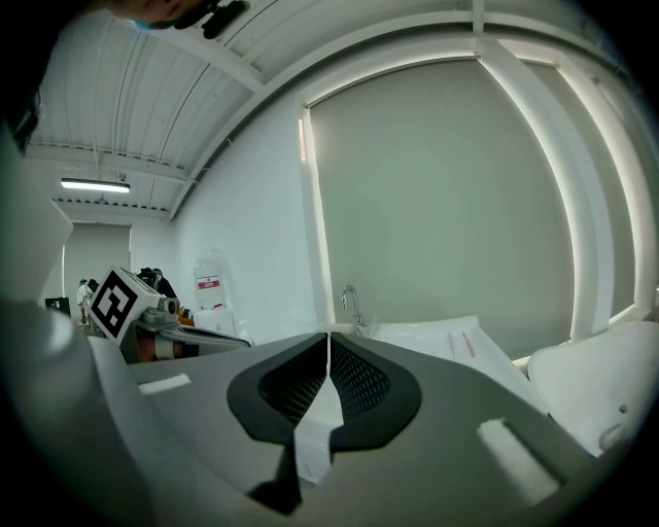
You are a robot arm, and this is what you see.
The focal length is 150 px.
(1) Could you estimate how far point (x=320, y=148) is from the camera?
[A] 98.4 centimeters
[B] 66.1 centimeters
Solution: [A] 98.4 centimeters
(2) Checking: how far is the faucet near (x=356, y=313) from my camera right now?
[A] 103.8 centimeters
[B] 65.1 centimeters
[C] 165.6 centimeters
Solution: [B] 65.1 centimeters
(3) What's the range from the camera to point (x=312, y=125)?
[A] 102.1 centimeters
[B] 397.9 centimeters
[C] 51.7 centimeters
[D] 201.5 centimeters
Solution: [A] 102.1 centimeters
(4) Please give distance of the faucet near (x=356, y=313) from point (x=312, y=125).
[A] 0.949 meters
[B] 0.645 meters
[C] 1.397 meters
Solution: [C] 1.397 meters
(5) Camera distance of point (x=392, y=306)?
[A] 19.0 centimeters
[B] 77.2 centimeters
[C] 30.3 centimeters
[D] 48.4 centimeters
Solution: [B] 77.2 centimeters
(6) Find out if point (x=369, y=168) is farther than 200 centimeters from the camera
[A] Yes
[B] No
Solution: [B] No
